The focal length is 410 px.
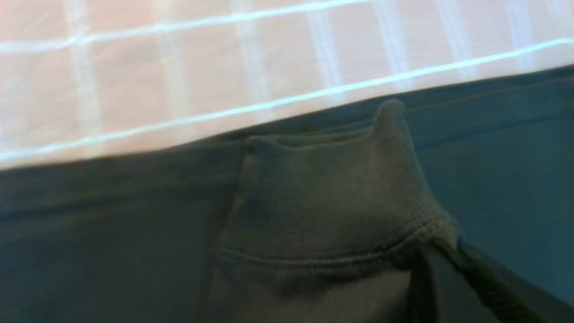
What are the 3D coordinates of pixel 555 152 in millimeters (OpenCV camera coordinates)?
(159, -10, 250)

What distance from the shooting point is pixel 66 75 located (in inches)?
8.11

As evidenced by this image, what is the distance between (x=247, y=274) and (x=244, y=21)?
0.457ft

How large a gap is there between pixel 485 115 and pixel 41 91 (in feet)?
0.805

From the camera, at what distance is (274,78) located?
227mm

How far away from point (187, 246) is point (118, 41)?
0.114 meters

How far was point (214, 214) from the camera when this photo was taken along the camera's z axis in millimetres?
206

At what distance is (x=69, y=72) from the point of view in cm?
20.7

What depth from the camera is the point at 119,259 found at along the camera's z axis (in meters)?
0.192

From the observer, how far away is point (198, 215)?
0.671ft

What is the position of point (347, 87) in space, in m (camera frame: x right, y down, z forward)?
(0.030, -0.047, 0.234)

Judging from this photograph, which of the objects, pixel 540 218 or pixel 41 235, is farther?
pixel 540 218

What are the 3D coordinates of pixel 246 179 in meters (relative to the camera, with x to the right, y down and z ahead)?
(-0.025, 0.005, 0.211)

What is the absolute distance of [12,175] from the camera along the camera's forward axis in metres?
0.191

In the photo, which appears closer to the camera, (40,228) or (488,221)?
(40,228)

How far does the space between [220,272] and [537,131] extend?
0.680 feet

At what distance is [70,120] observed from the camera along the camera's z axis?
0.201m

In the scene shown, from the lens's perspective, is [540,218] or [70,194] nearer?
[70,194]

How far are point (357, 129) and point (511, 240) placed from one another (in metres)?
0.107

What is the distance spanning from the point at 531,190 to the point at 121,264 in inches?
8.95

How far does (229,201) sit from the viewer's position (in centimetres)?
20.9
